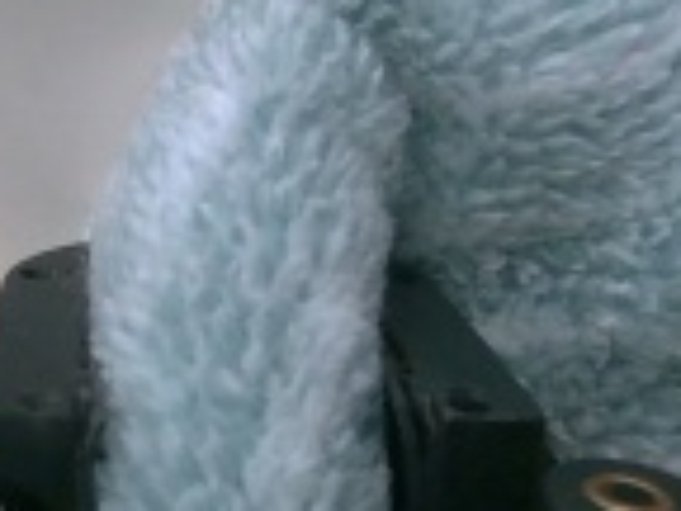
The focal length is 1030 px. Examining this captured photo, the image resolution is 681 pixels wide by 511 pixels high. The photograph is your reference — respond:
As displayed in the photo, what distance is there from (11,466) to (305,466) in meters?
0.021

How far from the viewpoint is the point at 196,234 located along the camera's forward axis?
3.08 inches

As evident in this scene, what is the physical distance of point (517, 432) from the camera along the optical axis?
0.076 meters

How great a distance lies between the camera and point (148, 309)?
0.258ft

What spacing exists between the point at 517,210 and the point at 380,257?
14mm

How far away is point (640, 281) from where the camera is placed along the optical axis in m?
0.093

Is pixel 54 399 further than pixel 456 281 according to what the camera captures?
No

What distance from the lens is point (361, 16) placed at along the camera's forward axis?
0.083m

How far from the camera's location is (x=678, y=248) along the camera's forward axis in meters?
0.092

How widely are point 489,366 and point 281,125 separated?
24mm

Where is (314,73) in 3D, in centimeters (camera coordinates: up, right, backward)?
(1.4, -0.2, -8.0)

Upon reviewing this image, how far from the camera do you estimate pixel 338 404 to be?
7.8 centimetres

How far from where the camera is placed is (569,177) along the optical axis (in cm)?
9.0

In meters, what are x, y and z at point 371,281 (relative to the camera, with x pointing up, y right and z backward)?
(-0.002, 0.002, -0.083)

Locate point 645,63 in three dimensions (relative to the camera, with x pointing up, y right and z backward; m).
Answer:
(0.015, 0.023, -0.086)

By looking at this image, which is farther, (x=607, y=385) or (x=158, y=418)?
(x=607, y=385)

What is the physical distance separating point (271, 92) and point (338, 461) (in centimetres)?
2.8

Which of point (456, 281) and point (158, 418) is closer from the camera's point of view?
point (158, 418)

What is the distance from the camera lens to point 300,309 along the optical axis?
0.255 feet

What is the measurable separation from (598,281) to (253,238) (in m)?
0.033
